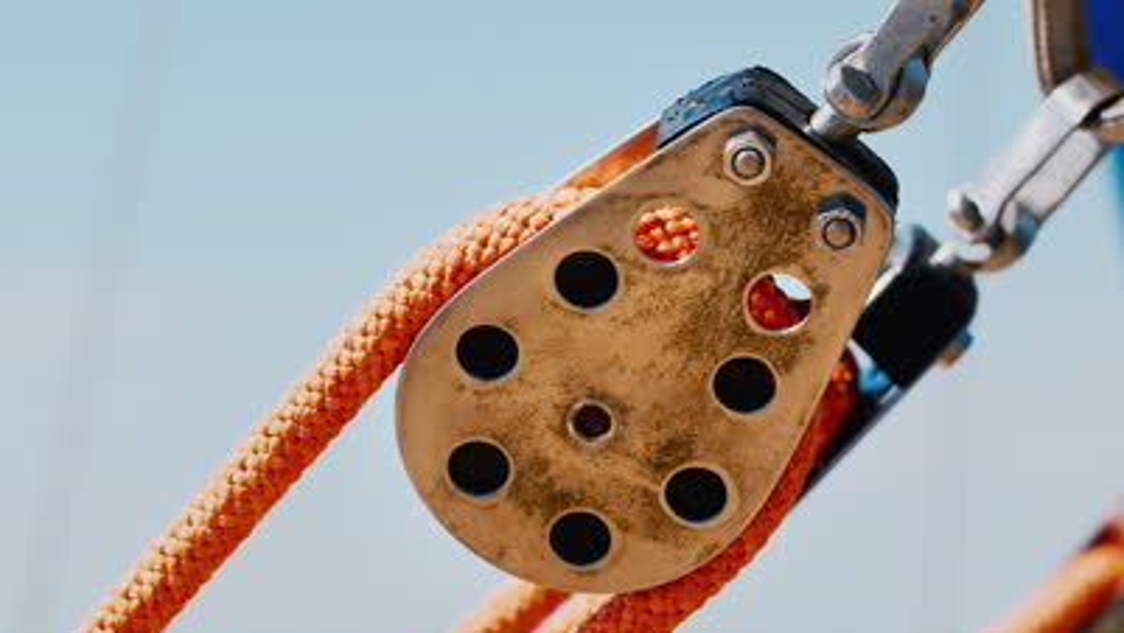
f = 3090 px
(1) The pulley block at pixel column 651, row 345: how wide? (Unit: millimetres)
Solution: 69 millimetres
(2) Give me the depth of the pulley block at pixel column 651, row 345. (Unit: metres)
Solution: 0.632 metres
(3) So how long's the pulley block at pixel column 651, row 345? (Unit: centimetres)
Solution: 11.0 centimetres
